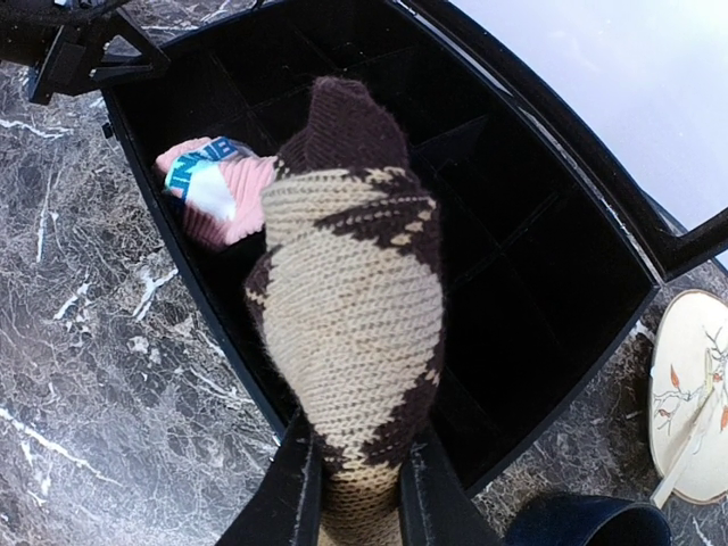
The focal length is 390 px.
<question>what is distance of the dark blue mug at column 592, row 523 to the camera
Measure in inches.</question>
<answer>5.9</answer>
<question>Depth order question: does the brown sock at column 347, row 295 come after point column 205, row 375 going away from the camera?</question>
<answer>No.</answer>
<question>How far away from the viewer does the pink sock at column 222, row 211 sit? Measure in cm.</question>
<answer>21.0</answer>
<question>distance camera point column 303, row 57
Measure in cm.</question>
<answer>28.9</answer>
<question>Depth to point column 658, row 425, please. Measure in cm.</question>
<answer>23.5</answer>
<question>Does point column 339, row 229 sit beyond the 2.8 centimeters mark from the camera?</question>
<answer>Yes.</answer>
